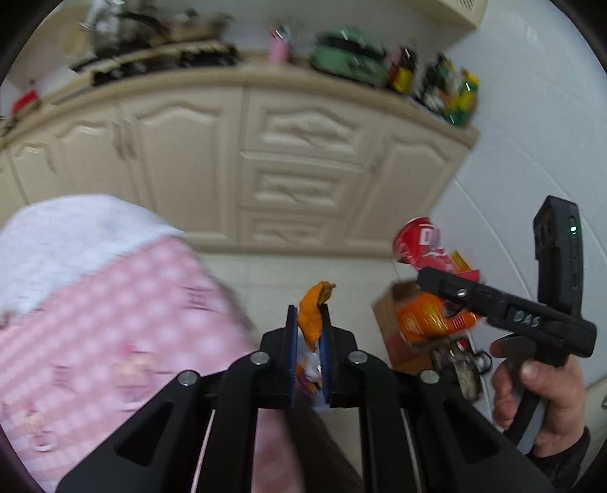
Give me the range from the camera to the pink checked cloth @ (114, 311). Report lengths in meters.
Depth: 0.140 m.
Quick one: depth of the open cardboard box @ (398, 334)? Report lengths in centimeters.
The open cardboard box @ (398, 334) sits about 79.7 cm away.
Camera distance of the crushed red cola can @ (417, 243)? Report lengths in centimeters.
Depth: 18.0 cm.
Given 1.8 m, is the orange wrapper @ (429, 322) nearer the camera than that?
yes
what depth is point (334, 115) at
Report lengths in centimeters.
58.2 cm.
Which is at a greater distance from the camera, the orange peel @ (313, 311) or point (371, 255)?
Point (371, 255) is further away.
